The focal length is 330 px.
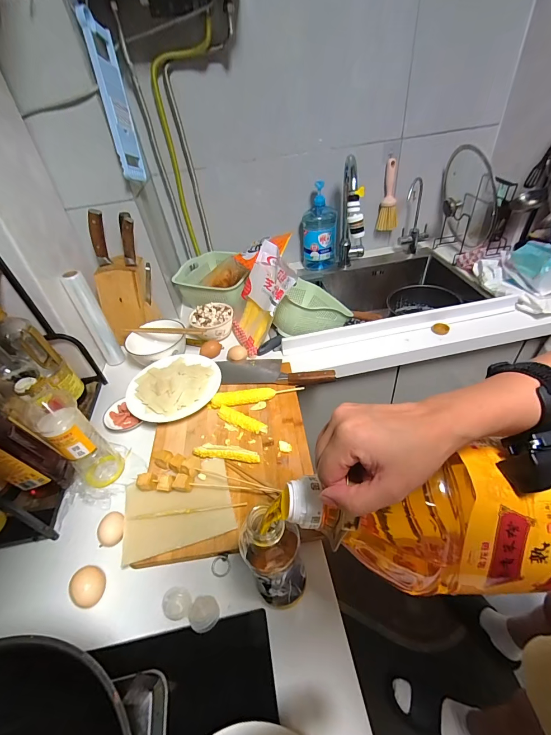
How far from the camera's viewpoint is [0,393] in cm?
53.2

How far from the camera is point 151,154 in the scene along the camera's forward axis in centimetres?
94.2

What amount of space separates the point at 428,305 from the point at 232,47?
921 mm

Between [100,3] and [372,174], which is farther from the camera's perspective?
[372,174]

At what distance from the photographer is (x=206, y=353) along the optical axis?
0.855m

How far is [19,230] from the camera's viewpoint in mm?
625

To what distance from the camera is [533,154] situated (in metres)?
1.052

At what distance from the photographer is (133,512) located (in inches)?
21.55

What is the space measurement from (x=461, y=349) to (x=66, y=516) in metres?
0.946

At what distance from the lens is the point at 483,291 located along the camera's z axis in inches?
39.02

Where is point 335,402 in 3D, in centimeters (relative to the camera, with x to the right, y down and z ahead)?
(17.9, 10.6, 96.5)

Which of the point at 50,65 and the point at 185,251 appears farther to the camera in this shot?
the point at 185,251

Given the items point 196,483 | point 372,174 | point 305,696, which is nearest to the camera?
point 305,696

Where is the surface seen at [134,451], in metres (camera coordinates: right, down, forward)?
(-0.288, 0.174, 0.670)

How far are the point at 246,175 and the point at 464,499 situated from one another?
1.207 meters

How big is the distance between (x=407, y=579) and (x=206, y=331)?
70.9 cm

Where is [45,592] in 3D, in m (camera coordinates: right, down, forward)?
(-0.349, 0.342, 0.492)

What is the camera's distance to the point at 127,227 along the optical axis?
0.769m

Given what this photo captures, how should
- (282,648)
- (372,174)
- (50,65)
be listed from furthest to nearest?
(372,174)
(50,65)
(282,648)

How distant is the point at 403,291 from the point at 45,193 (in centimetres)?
103.6

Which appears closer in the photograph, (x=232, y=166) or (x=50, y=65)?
(x=50, y=65)

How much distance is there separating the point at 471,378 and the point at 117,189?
42.07 inches

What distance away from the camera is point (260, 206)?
4.399ft
